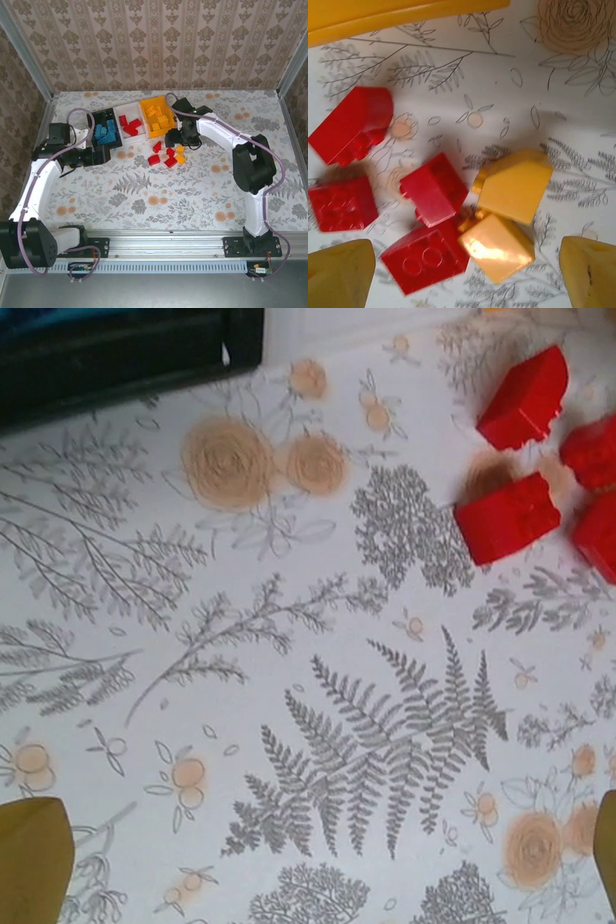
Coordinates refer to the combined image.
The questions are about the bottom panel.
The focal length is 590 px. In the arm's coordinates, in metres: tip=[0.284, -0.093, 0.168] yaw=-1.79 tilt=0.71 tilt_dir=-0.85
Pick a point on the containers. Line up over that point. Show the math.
Containers: at (58, 368)
Spot straight below the gripper: (154, 730)
Offset right in the image ≈ -0.040 m
Offset up in the image ≈ 0.119 m
Image right, in the arm's axes = (cos(yaw), sin(yaw)) = (cos(-1.79), sin(-1.79)) = (-0.217, -0.976)
Image up, in the arm's axes = (-sin(yaw), cos(yaw)) = (0.976, -0.217)
Move = offset right * image right + offset up * image up = -0.040 * (-0.217, -0.976) + 0.119 * (0.976, -0.217) = (0.125, 0.013) m
Goal = tip + move = (0.284, -0.093) + (0.125, 0.013) = (0.409, -0.080) m
Distance to move = sqrt(0.125^2 + 0.013^2) = 0.126 m
Lined up before moving (within 0.02 m)? 0.126 >= 0.02, so no
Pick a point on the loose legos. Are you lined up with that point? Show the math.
Loose legos: at (508, 518)
Spot straight below the gripper: (154, 730)
Offset right in the image ≈ 0.166 m
Offset up in the image ≈ 0.095 m
Image right, in the arm's axes = (cos(yaw), sin(yaw)) = (cos(-1.79), sin(-1.79)) = (-0.217, -0.976)
Image up, in the arm's axes = (-sin(yaw), cos(yaw)) = (0.976, -0.217)
Move = offset right * image right + offset up * image up = 0.166 * (-0.217, -0.976) + 0.095 * (0.976, -0.217) = (0.057, -0.183) m
Goal = tip + move = (0.284, -0.093) + (0.057, -0.183) = (0.341, -0.276) m
Distance to move = sqrt(0.057^2 + (-0.183)^2) = 0.192 m
Lined up (within 0.02 m)? 0.192 >= 0.02, so no
